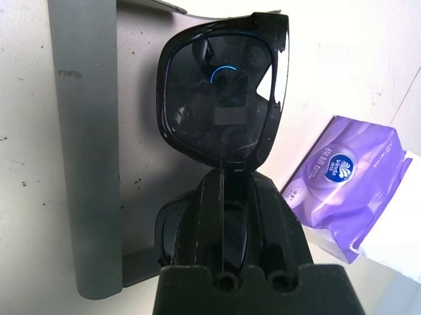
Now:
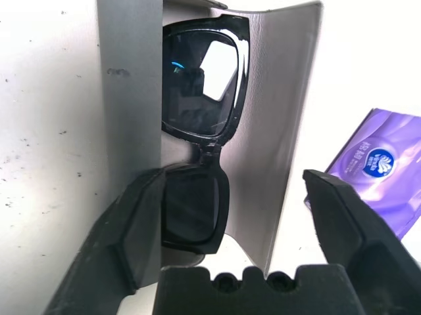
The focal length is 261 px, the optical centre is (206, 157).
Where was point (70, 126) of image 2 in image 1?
[11, 132]
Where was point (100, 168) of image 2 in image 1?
[49, 177]
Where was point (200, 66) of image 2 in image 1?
moved
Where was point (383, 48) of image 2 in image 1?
[341, 58]
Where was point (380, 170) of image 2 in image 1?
[341, 175]
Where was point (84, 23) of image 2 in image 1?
[25, 23]
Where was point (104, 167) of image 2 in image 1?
[53, 176]
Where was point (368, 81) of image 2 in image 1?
[329, 90]
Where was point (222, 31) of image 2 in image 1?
moved
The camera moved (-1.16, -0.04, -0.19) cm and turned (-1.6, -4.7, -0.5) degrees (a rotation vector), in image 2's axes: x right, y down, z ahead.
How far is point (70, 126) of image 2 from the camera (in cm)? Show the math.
In image 1: (11, 132)
Lens distortion: small
With the camera's turn undone = (11, 132) rotated by (1.6, 4.7, 0.5) degrees = (42, 125)
Shift in x = 42 − 70 = -28 px
Pixels from centre = 42 − 206 = -164 px
Depth = (focal length × move right − pixels from centre × move ahead) ÷ shift = (261 × (-1.16) − (-164) × (-0.19)) ÷ (-28) = (-302.76 − 31.16) ÷ (-28) = -333.92 ÷ (-28) = 11.9 cm
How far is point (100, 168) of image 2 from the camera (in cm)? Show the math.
In image 1: (49, 177)
Lens distortion: small
With the camera's turn undone = (49, 177) rotated by (1.6, 4.7, 0.5) degrees = (77, 168)
Shift in x = 77 − 100 = -23 px
Pixels from centre = 77 − 206 = -129 px
Depth = (focal length × move right − pixels from centre × move ahead) ÷ shift = (261 × (-1.16) − (-129) × (-0.19)) ÷ (-23) = (-302.76 − 24.51) ÷ (-23) = -327.27 ÷ (-23) = 14.2 cm
